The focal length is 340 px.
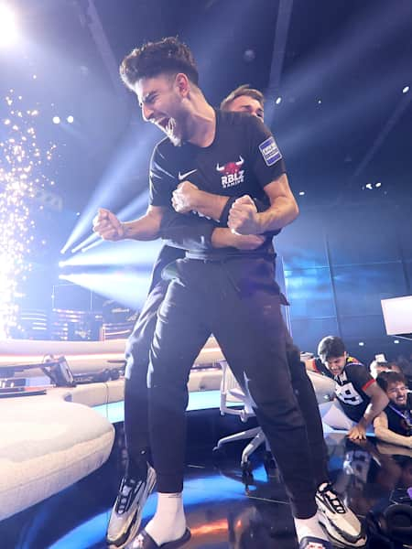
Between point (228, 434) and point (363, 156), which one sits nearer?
point (228, 434)

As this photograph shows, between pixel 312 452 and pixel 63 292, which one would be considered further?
pixel 63 292

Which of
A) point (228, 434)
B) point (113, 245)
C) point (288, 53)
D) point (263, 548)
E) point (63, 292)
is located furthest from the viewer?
point (113, 245)

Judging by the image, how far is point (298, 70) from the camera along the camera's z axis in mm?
4957

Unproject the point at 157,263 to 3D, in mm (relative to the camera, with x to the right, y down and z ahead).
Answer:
(-200, -48, 1412)

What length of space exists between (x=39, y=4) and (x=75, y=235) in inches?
214

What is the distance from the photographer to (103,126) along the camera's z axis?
19.3 ft

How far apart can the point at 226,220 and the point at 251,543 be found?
1053mm

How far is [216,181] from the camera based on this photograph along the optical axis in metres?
1.13

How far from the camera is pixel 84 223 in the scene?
8.19 metres

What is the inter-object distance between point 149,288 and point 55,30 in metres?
4.11

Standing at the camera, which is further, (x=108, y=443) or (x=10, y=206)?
(x=10, y=206)

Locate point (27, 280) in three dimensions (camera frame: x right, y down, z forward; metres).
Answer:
(-3.90, 0.13, 7.39)

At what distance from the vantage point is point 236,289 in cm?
104

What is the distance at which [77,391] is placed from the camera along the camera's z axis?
2.37 m

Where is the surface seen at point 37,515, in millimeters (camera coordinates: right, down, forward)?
(-579, 832, 1170)

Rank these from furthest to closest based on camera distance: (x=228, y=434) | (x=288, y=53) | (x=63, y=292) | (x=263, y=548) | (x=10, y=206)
(x=63, y=292) > (x=10, y=206) > (x=288, y=53) > (x=228, y=434) > (x=263, y=548)

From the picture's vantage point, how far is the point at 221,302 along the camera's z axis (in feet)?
3.42

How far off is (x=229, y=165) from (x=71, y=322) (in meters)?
6.08

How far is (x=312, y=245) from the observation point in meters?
10.0

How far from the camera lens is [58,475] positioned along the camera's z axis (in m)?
0.92

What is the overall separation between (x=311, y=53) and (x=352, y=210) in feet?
21.2

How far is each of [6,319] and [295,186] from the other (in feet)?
24.5
